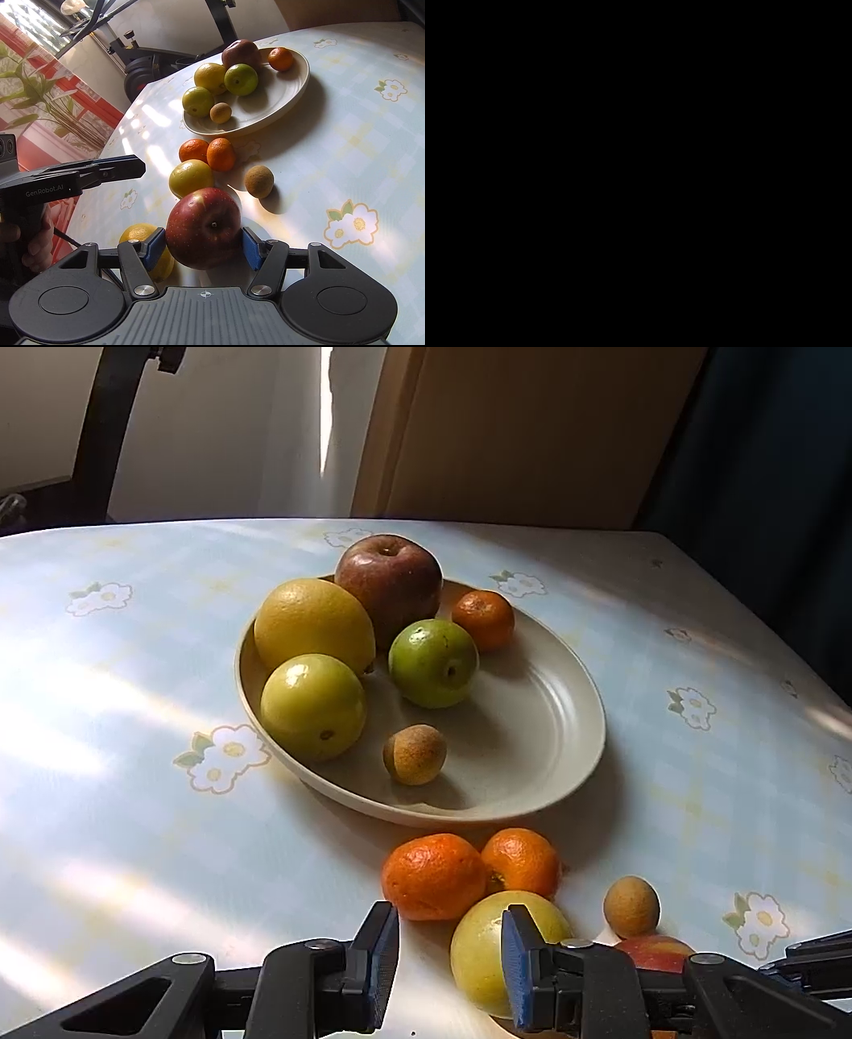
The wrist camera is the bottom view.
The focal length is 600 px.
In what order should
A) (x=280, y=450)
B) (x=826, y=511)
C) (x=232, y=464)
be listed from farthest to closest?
(x=232, y=464)
(x=280, y=450)
(x=826, y=511)

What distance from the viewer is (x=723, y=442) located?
59.9cm

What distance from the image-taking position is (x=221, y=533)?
1.456 feet

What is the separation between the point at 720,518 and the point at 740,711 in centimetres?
33.2

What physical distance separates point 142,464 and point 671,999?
3.859 ft

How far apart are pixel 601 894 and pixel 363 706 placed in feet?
0.463

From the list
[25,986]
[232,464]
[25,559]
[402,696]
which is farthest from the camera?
[232,464]

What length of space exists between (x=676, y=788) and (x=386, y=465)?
37.9 cm

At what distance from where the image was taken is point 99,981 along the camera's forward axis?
0.178 meters

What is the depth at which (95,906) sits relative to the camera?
7.88 inches

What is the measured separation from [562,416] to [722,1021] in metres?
0.585

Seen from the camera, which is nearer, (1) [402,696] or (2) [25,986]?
(2) [25,986]

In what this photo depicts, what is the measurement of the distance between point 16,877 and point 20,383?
98.1 cm

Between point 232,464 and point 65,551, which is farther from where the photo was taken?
point 232,464

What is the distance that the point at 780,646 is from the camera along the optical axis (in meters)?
0.543

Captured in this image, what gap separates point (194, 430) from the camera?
3.250 feet

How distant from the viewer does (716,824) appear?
1.043 feet

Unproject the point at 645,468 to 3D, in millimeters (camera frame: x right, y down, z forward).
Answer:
(246, -265, 627)

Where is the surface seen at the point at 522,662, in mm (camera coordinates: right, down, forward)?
(60, -20, 374)

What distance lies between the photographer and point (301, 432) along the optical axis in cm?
80.4

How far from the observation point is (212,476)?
1.070 m

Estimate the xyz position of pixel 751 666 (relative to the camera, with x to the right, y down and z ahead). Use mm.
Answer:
(290, -32, 485)

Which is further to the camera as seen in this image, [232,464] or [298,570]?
[232,464]
